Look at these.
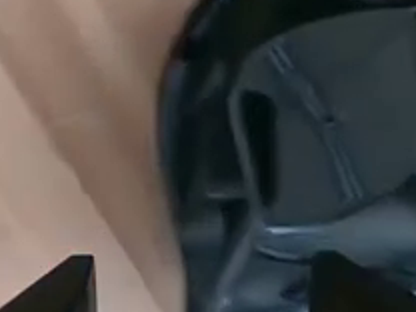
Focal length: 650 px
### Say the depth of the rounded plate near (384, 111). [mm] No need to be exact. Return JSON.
{"answer_mm": 120}

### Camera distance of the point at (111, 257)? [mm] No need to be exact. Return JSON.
{"answer_mm": 140}

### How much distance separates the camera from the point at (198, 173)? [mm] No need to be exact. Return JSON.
{"answer_mm": 120}

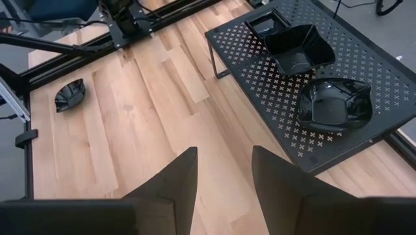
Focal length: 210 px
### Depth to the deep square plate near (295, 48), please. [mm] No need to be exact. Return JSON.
{"answer_mm": 370}

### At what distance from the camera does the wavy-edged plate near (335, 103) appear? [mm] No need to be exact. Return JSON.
{"answer_mm": 298}

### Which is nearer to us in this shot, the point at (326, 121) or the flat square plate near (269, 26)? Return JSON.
{"answer": "point at (326, 121)"}

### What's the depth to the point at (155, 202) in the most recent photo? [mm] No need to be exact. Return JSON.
{"answer_mm": 41}

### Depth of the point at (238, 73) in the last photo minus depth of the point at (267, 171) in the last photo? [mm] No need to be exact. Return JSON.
{"answer_mm": 286}

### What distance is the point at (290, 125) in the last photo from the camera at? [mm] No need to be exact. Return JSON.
{"answer_mm": 312}

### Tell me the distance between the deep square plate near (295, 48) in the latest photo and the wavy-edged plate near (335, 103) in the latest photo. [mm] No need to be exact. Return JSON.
{"answer_mm": 127}

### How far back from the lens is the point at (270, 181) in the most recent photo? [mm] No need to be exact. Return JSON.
{"answer_mm": 82}

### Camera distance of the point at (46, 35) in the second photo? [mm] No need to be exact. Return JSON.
{"answer_mm": 1488}

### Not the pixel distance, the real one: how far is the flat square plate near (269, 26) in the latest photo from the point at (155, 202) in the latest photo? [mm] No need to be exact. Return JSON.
{"answer_mm": 428}

